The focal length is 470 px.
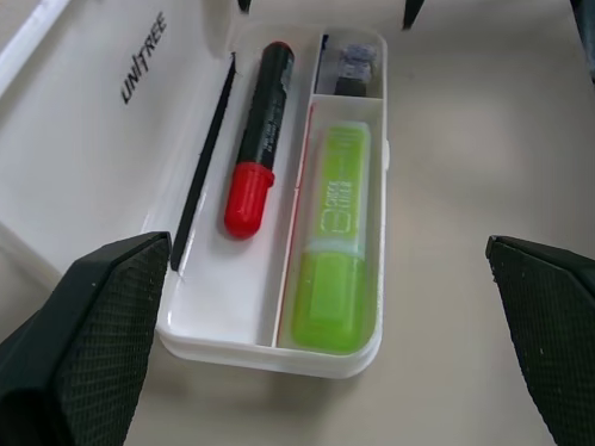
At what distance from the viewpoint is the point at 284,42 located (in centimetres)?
26.3

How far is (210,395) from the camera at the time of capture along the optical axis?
0.555 feet

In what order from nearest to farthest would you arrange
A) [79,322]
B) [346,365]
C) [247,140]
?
[79,322] < [346,365] < [247,140]

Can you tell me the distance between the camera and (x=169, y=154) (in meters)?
0.196

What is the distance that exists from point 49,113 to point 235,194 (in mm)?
86

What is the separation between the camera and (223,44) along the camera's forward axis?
0.793 ft

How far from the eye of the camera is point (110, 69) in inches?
6.03

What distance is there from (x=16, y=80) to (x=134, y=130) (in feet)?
0.193

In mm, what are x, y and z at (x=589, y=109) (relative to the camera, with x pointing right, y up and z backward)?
(159, 62, -253)

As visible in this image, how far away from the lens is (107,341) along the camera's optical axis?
0.228 ft

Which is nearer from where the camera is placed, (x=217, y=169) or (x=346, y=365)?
(x=346, y=365)

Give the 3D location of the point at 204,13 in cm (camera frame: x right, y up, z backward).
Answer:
(-4.4, 9.9, -22.2)

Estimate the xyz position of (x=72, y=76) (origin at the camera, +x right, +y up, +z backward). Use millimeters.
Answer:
(-65, 42, -134)

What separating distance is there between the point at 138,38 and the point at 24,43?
0.060 metres

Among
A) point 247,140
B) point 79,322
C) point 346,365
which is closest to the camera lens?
point 79,322

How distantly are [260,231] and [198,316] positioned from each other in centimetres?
4.5

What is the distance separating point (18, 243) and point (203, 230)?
0.313ft

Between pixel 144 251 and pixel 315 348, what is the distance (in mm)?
91

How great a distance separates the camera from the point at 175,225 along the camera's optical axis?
0.195 meters

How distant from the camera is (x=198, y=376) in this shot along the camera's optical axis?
0.568 feet

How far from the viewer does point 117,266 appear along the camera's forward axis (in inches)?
3.01

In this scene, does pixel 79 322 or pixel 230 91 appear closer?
pixel 79 322
